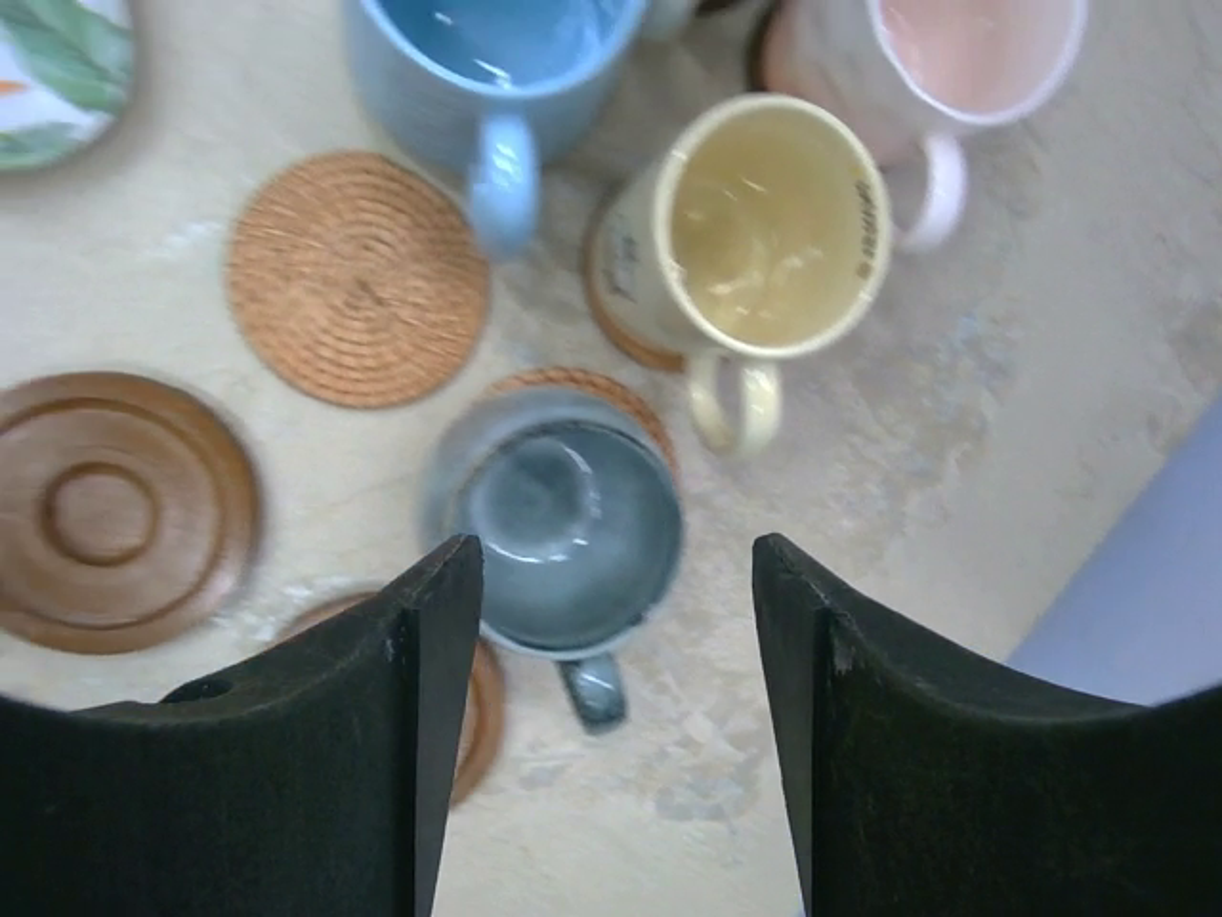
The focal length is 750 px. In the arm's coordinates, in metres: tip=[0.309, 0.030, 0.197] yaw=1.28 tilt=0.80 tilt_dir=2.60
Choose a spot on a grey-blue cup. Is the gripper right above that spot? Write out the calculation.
Grey-blue cup: at (545, 472)
Going straight down, the gripper lands at: (520, 457)
Gap right in the picture ≈ 0.010 m
Gap up in the picture ≈ -0.006 m
Picture right, in the arm's axes = (cos(yaw), sin(yaw)) = (cos(1.28), sin(1.28)) = (0.287, 0.958)
Picture up, in the arm's axes = (-sin(yaw), cos(yaw)) = (-0.958, 0.287)
Move = gap right · picture right + gap up · picture up = 0.010 · (0.287, 0.958) + (-0.006) · (-0.958, 0.287) = (0.009, 0.008) m
Target = tip + move = (0.309, 0.030) + (0.009, 0.008) = (0.318, 0.038) m
Distance to move = √(0.009² + 0.008²) = 0.012 m
Lined up (within 0.02 m)? 0.012 < 0.02, so yes
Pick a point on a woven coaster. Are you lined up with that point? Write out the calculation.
Woven coaster: at (358, 272)
Going straight down, the gripper lands at: (520, 457)
Gap right in the picture ≈ -0.062 m
Gap up in the picture ≈ 0.075 m
Picture right, in the arm's axes = (cos(yaw), sin(yaw)) = (cos(1.28), sin(1.28)) = (0.287, 0.958)
Picture up, in the arm's axes = (-sin(yaw), cos(yaw)) = (-0.958, 0.287)
Move = gap right · picture right + gap up · picture up = -0.062 · (0.287, 0.958) + 0.075 · (-0.958, 0.287) = (-0.090, -0.038) m
Target = tip + move = (0.309, 0.030) + (-0.090, -0.038) = (0.219, -0.008) m
Distance to move = √((-0.090)² + (-0.038)²) = 0.098 m
Lined up (within 0.02 m)? 0.098 ≥ 0.02, so no
